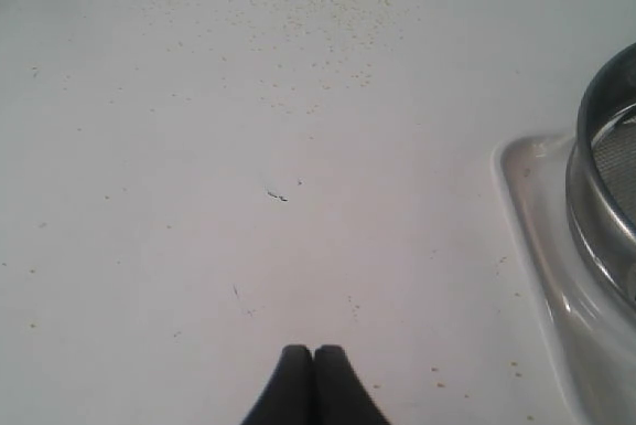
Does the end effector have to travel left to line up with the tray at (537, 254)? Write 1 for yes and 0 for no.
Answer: 0
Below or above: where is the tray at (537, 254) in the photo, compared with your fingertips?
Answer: In the photo, the tray at (537, 254) is above the fingertips.
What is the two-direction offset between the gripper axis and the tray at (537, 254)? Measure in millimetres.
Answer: Go 112 millimetres to the right and 29 millimetres down.
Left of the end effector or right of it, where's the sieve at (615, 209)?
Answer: I'm going with right.
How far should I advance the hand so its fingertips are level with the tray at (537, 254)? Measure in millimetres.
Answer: I'd say 148 millimetres.
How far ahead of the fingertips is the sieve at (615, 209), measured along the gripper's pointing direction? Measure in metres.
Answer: Still 0.105 metres.
